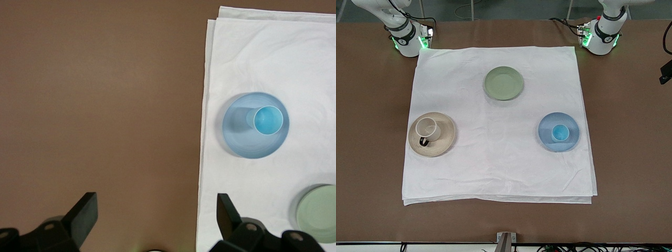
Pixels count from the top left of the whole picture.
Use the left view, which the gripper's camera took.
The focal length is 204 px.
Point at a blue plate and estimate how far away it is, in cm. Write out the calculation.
Pixel: (239, 140)
Edges: (221, 126), (289, 124)
Size in the image = sqrt((289 - 221)^2 + (126 - 124)^2) = 68 px
Real size: about 20.0 cm
Distance from the camera = focal length * real size / size in the image = 204 * 20.0 / 68 = 60.0 cm
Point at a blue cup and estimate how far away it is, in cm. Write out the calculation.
Pixel: (269, 119)
Edges: (246, 120), (283, 120)
Size in the image = 283 - 246 = 37 px
Real size: about 9.4 cm
Distance from the camera = focal length * real size / size in the image = 204 * 9.4 / 37 = 51.8 cm
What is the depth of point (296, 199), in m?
0.644
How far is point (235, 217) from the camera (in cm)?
11.5
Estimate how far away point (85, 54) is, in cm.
58.5
